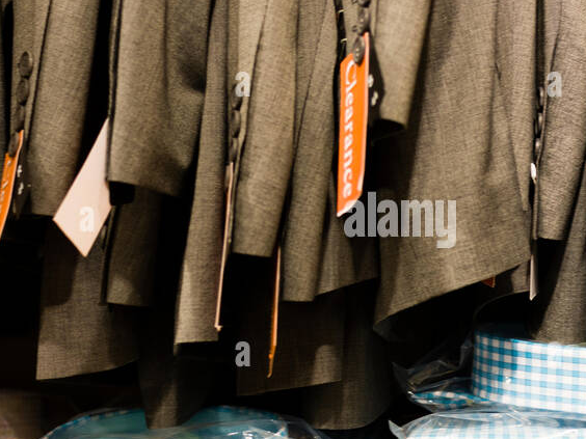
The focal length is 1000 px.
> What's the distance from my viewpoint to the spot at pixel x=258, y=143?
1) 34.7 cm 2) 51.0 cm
2
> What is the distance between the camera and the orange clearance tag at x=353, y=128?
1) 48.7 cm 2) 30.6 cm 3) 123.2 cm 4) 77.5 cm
1
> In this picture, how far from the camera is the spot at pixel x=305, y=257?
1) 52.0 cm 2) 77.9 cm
1
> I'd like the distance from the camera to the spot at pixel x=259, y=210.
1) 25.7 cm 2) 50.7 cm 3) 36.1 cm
2
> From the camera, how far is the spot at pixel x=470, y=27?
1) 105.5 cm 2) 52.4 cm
2
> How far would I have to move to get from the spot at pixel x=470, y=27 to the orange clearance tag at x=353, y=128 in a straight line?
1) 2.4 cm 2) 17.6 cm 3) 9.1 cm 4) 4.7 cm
3
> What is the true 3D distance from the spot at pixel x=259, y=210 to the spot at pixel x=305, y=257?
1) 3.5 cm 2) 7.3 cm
1
